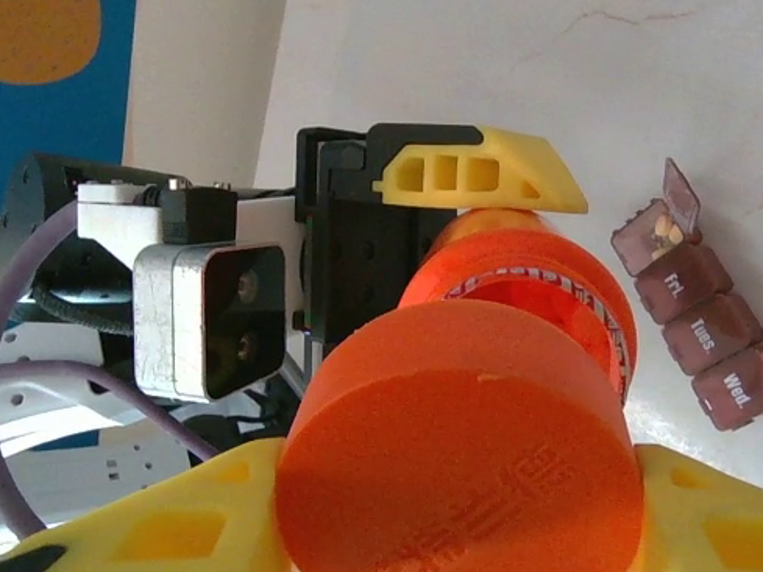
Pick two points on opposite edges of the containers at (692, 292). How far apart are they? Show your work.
True size ≈ 11.3 cm
Endpoints: (646, 207), (759, 414)
Size in the image = √((759 - 646)² + (414 - 207)²) = 236 px
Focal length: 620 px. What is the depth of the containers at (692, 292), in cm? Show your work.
Distance from the camera = focal length × true size / size in the image = 620 × 11.3 / 236 = 29.7 cm
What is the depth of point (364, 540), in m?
0.081
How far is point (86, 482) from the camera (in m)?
0.456
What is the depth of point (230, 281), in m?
0.168
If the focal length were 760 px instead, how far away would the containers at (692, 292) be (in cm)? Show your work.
Distance from the camera = focal length × true size / size in the image = 760 × 11.3 / 236 = 36.4 cm
